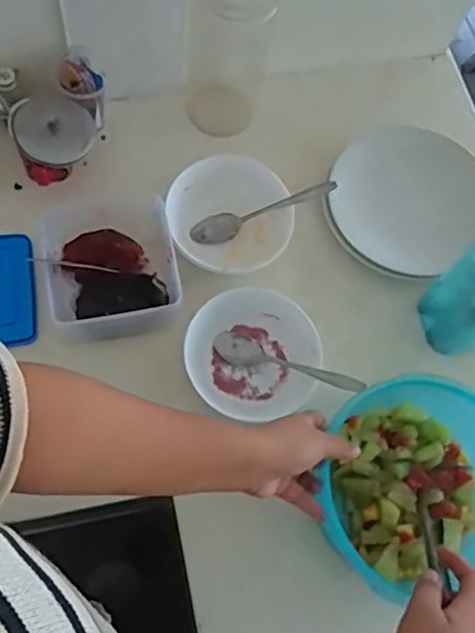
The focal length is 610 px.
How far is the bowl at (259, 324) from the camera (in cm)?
67.2
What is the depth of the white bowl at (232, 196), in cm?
71.1
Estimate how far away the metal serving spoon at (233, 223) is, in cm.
71.3
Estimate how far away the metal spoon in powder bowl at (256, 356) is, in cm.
66.1
